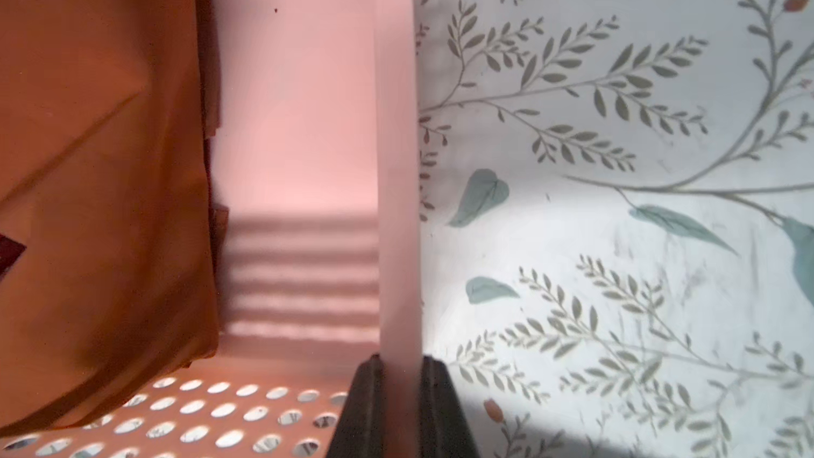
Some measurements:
- How far must the jaws travel forward to reach the level of the perforated pink plastic basket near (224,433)? (in inches)
= 0.8
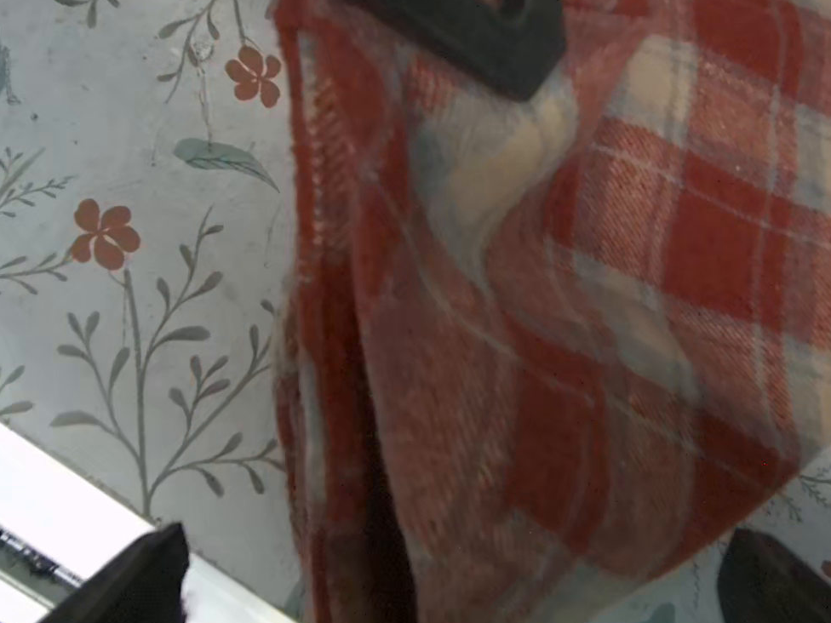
- How far must the jaws travel forward to reach the level of the plaid cloth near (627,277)? (in inches)
= 4.8
